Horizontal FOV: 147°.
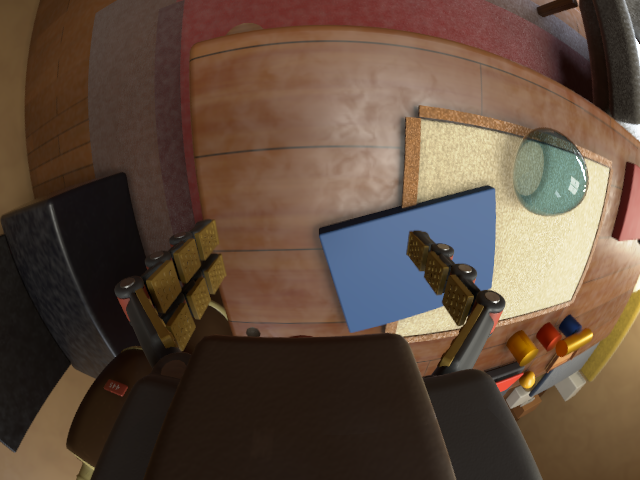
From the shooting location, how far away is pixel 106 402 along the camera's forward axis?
27.8cm

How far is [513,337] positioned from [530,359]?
0.076 meters

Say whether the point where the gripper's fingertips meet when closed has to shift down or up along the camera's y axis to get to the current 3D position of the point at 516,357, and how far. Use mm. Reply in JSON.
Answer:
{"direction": "down", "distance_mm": 277}

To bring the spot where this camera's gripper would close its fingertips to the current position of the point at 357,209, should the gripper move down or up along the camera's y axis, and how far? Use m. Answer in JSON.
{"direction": "up", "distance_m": 0.044}

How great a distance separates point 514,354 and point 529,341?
0.159ft

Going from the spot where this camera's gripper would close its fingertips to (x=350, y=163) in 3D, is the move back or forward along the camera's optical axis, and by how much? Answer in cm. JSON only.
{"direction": "forward", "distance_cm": 13.3}

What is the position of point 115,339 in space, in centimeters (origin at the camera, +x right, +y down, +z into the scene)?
(-101.0, 49.1, 86.4)

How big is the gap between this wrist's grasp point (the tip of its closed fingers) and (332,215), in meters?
0.166

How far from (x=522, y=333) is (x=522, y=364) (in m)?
0.078

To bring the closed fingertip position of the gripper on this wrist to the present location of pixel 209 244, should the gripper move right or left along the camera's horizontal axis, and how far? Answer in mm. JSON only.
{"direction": "left", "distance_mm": 67}

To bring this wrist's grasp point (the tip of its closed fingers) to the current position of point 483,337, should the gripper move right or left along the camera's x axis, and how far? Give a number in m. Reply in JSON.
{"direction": "right", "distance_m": 0.068}

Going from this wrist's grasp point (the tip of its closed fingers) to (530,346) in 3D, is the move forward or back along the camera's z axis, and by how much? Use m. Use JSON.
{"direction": "forward", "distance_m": 0.226}

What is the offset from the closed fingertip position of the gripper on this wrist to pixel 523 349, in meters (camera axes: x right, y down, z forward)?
(0.479, 0.252, 0.234)

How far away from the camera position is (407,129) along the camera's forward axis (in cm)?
27.1

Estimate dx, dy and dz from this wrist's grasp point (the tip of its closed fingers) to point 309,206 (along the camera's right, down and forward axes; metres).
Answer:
(-0.009, -0.048, 0.156)

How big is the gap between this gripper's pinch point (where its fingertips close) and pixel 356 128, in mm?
189

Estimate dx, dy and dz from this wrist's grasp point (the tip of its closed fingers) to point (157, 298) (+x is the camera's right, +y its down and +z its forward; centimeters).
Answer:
(-6.7, 2.2, -7.7)

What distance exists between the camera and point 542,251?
34.8 centimetres

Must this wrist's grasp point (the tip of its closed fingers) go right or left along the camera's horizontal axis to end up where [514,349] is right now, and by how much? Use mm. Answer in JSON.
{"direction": "right", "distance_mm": 472}

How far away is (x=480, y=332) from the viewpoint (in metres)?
0.077
